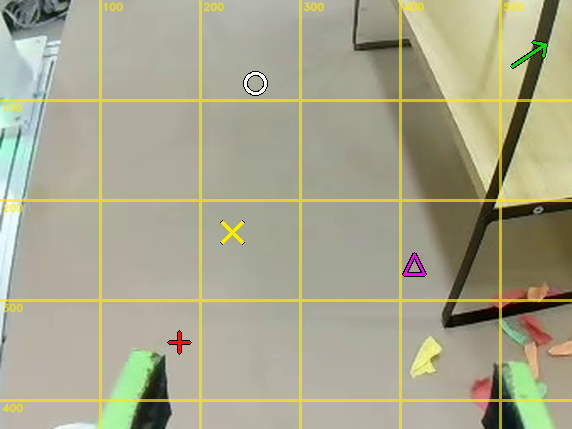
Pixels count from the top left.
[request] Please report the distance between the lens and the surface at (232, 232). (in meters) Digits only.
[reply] 0.595
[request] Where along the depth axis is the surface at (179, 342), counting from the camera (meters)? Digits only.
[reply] 0.527
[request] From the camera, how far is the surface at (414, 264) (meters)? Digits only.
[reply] 0.536
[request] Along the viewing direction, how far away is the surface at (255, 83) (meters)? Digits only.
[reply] 0.730
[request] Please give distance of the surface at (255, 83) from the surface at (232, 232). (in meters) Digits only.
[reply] 0.222
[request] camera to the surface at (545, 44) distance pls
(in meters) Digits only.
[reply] 0.278
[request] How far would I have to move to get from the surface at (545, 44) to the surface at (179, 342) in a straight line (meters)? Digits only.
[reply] 0.386
